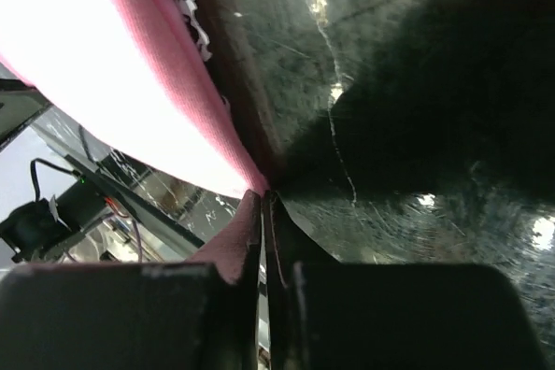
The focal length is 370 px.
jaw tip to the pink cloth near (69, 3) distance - 3.8 inches
